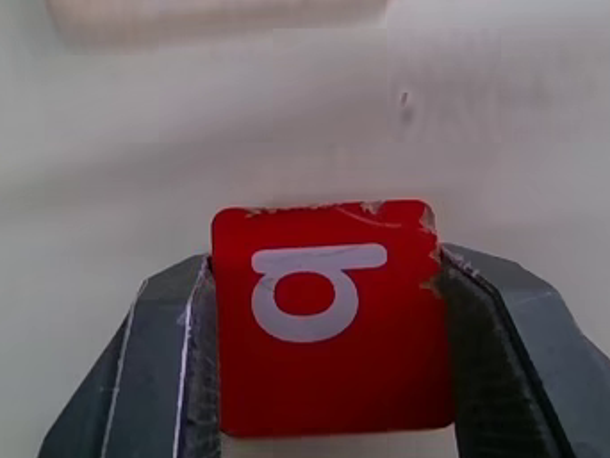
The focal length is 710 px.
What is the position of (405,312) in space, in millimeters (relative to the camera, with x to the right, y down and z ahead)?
(13, 11, 94)

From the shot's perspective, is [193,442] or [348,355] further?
[348,355]

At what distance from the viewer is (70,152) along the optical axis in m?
0.111

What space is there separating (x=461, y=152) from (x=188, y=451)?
0.239 ft

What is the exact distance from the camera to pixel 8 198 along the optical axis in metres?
0.108

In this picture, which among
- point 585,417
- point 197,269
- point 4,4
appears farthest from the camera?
point 4,4

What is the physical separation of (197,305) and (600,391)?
43 millimetres

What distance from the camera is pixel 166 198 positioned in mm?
111

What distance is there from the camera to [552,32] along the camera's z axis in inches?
4.86

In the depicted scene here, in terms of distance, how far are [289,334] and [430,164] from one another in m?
0.040

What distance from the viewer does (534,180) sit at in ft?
0.380

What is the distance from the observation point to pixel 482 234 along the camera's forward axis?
0.114 meters

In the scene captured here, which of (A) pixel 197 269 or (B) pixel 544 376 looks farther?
(A) pixel 197 269

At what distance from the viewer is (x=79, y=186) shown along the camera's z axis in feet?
0.361

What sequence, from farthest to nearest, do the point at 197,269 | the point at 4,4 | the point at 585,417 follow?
the point at 4,4 > the point at 197,269 > the point at 585,417

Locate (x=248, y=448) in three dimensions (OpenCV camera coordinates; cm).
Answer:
(-0.8, 3.1, 10.0)

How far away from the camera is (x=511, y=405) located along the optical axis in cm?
7.0

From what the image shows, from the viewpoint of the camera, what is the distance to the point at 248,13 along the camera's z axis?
0.120 meters

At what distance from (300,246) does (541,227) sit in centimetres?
4.2

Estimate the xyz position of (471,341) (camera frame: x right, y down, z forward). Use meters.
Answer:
(0.020, 0.013, 0.084)

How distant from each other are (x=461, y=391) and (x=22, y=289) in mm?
65

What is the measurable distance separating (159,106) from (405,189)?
4.2 cm

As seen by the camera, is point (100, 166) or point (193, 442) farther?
point (100, 166)
